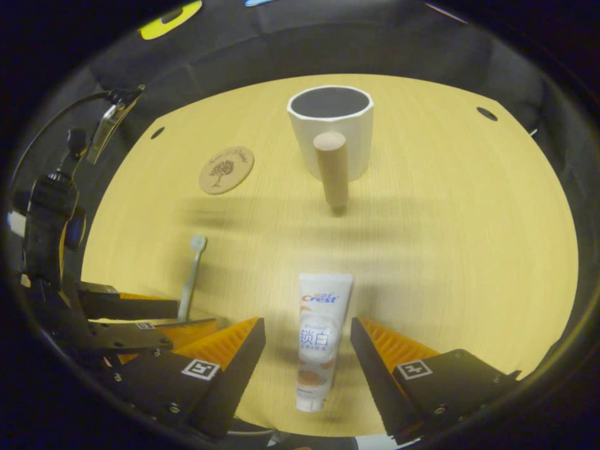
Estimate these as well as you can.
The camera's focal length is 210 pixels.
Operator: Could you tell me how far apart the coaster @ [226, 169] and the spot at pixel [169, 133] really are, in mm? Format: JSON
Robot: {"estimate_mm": 314}
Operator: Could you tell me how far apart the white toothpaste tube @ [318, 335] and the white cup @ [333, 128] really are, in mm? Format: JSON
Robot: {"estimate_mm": 187}
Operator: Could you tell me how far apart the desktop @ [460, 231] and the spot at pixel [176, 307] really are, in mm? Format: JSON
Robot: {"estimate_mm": 342}
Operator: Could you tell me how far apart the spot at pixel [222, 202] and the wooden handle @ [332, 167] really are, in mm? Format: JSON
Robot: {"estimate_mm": 167}
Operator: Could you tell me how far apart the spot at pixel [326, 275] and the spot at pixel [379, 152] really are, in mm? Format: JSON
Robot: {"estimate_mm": 179}
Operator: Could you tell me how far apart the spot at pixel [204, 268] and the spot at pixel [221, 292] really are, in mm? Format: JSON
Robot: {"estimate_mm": 41}
